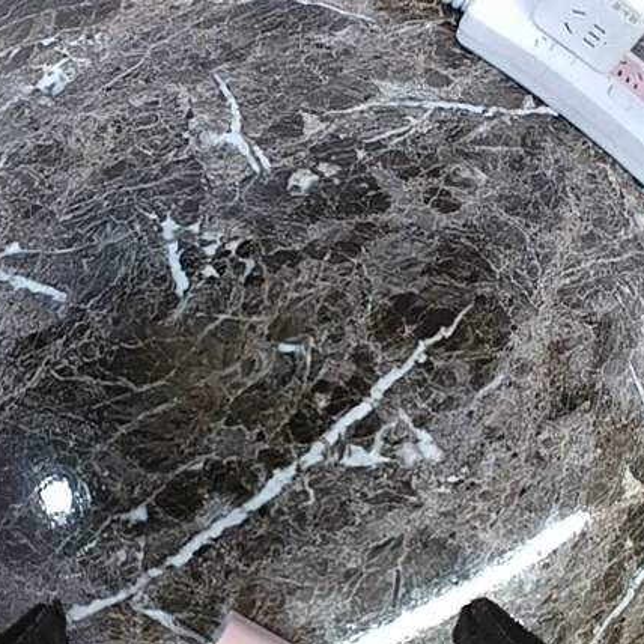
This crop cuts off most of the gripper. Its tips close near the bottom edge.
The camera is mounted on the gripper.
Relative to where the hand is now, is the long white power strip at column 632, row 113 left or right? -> right
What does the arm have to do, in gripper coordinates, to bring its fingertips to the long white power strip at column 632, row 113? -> 21.3 centimetres to the right, 12.9 centimetres up, 19.7 centimetres forward
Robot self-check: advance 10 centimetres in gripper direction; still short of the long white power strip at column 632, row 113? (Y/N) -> Y
